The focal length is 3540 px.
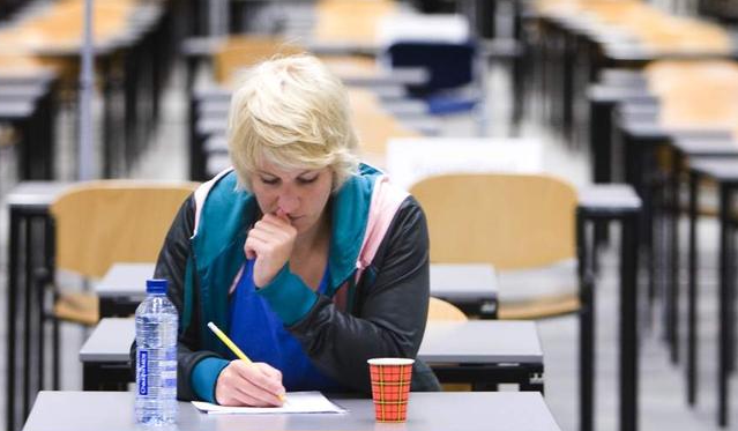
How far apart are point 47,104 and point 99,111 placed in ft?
32.8

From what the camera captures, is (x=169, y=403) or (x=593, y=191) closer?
(x=169, y=403)

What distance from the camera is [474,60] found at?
19.8 m

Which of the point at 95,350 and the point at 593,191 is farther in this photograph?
the point at 593,191

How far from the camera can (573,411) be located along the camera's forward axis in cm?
1082

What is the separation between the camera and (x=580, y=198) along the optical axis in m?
9.59

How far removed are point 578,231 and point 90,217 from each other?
1.27 metres

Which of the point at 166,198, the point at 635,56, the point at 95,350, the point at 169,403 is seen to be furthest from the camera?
the point at 635,56

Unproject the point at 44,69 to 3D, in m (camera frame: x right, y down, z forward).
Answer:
(-1.55, -0.69, 16.89)

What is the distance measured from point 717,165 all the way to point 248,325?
5537mm

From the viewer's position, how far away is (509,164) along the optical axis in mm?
9755

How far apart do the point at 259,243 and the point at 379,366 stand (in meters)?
0.35

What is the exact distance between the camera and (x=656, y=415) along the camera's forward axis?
35.5 feet

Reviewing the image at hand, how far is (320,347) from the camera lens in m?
5.39

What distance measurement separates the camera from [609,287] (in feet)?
48.2

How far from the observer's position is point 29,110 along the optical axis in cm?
1394

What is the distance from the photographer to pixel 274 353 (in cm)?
558

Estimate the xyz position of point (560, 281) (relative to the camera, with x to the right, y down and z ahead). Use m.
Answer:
(0.69, 0.24, 12.75)

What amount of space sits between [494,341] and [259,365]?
109 centimetres

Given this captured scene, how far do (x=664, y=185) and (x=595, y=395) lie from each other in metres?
3.29

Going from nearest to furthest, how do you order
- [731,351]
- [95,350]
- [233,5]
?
[95,350] → [731,351] → [233,5]

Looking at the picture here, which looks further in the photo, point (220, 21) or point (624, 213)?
point (220, 21)

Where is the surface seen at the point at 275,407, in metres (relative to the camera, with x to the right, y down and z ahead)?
(-0.14, 0.28, 5.21)
